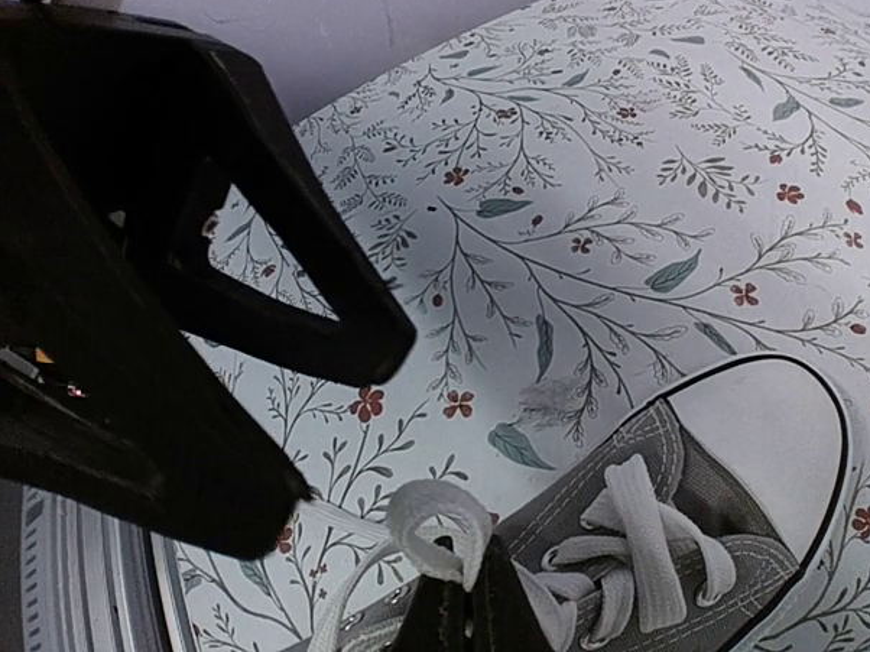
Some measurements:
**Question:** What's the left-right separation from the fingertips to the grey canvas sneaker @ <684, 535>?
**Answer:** Roughly 0.055 m to the right.

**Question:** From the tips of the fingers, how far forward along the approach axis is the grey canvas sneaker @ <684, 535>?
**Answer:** 0.009 m more.

